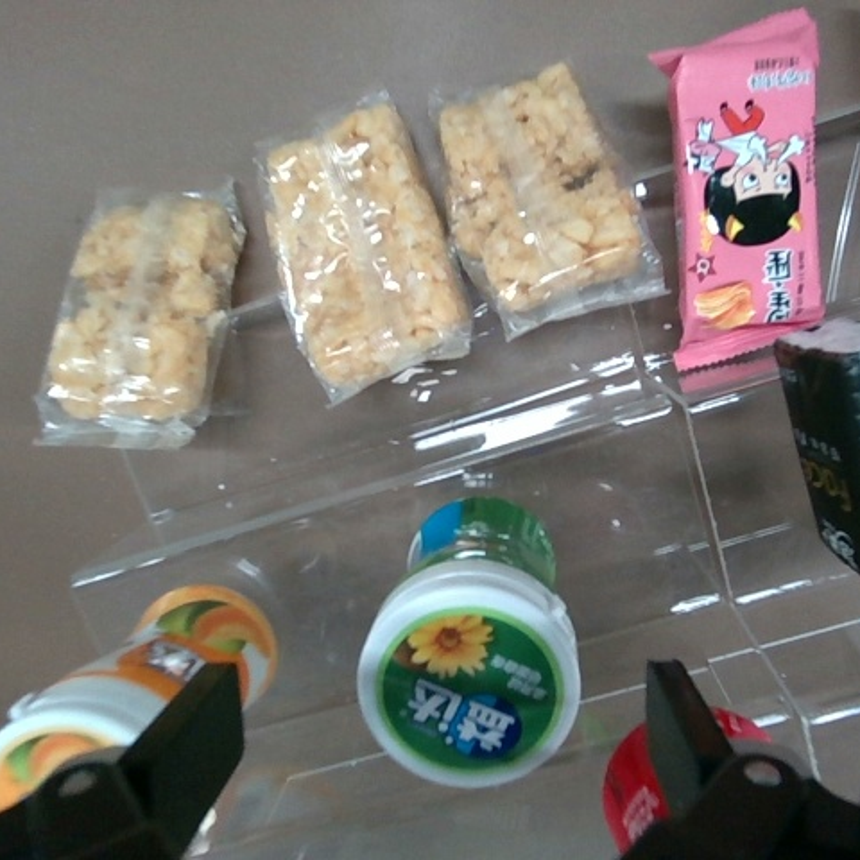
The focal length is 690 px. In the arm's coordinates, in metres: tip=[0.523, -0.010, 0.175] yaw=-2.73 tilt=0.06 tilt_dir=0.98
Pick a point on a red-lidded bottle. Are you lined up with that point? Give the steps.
Red-lidded bottle: pixel (631, 785)
Spot straight below the gripper: (454, 650)
Gap right in the image ~ 0.043 m
Gap up in the image ~ -0.039 m
Image right, in the arm's axes = (cos(yaw), sin(yaw)) = (cos(-2.73), sin(-2.73)) = (-0.916, -0.400)
Image up, in the arm's axes = (-sin(yaw), cos(yaw)) = (0.400, -0.916)
Move = gap right * image right + gap up * image up = 0.043 * (-0.916, -0.400) + (-0.039) * (0.400, -0.916) = (-0.055, 0.019) m
Target = tip + move = (0.523, -0.010) + (-0.055, 0.019) = (0.468, 0.009) m
Distance to move = sqrt((-0.055)**2 + 0.019**2) = 0.058 m
Lined up (within 0.02 m)? 0.058 >= 0.02, so no
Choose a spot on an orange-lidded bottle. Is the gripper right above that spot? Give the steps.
Orange-lidded bottle: pixel (115, 705)
Spot straight below the gripper: (454, 650)
Gap right in the image ~ -0.087 m
Gap up in the image ~ -0.018 m
Image right, in the arm's axes = (cos(yaw), sin(yaw)) = (cos(-2.73), sin(-2.73)) = (-0.916, -0.400)
Image up, in the arm's axes = (-sin(yaw), cos(yaw)) = (0.400, -0.916)
Move = gap right * image right + gap up * image up = -0.087 * (-0.916, -0.400) + (-0.018) * (0.400, -0.916) = (0.072, 0.051) m
Target = tip + move = (0.523, -0.010) + (0.072, 0.051) = (0.595, 0.041) m
Distance to move = sqrt(0.072**2 + 0.051**2) = 0.088 m
Lined up (within 0.02 m)? 0.088 >= 0.02, so no
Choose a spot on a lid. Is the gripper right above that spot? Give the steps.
Lid: pixel (436, 721)
Spot straight below the gripper: (454, 650)
Gap right in the image ~ -0.005 m
Gap up in the image ~ -0.019 m
Image right, in the arm's axes = (cos(yaw), sin(yaw)) = (cos(-2.73), sin(-2.73)) = (-0.916, -0.400)
Image up, in the arm's axes = (-sin(yaw), cos(yaw)) = (0.400, -0.916)
Move = gap right * image right + gap up * image up = -0.005 * (-0.916, -0.400) + (-0.019) * (0.400, -0.916) = (-0.003, 0.019) m
Target = tip + move = (0.523, -0.010) + (-0.003, 0.019) = (0.520, 0.009) m
Distance to move = sqrt((-0.003)**2 + 0.019**2) = 0.019 m
Lined up (within 0.02 m)? 0.019 < 0.02, so yes
